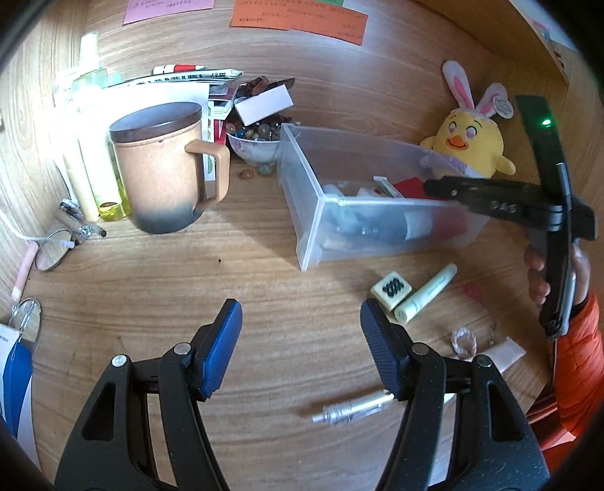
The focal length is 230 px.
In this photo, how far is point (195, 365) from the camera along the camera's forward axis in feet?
0.218

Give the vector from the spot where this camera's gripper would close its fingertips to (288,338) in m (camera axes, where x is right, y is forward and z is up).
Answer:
(-0.010, 0.029, -0.034)

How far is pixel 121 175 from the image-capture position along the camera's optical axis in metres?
0.153

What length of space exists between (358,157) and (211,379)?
0.315 m

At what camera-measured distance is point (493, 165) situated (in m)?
0.294

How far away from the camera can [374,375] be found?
145 mm

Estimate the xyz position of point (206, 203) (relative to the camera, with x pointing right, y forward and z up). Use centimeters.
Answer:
(-8.8, 19.9, 3.8)

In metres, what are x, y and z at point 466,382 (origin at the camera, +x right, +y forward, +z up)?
(0.058, 0.056, -0.049)

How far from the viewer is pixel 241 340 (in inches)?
5.98

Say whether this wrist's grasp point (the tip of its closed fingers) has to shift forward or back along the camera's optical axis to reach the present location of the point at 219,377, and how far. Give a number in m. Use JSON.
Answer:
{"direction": "back", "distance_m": 0.056}

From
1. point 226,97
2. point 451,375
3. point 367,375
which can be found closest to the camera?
point 451,375

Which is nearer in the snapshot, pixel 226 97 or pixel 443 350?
pixel 443 350

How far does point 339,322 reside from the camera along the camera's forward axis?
174 mm

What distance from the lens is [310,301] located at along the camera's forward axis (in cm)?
18.4

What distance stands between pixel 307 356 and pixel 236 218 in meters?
0.158

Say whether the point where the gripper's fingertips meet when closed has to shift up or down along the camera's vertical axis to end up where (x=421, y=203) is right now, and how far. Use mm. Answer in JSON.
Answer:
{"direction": "up", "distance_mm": 70}

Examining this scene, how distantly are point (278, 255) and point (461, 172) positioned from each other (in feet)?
1.081

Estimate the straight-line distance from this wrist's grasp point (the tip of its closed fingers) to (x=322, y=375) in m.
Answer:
0.059

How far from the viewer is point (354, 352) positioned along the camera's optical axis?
157 millimetres

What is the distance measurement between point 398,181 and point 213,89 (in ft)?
1.001

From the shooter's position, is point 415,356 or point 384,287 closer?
point 415,356

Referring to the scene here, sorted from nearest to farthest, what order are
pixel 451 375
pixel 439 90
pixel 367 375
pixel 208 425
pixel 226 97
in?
1. pixel 451 375
2. pixel 208 425
3. pixel 367 375
4. pixel 226 97
5. pixel 439 90

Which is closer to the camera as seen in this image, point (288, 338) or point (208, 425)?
point (208, 425)

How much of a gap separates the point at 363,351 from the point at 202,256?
0.159 m

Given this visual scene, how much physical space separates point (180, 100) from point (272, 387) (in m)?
0.263

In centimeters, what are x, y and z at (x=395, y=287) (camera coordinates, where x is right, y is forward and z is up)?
(8.0, 18.6, -3.7)

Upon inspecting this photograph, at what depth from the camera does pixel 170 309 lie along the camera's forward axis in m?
0.156
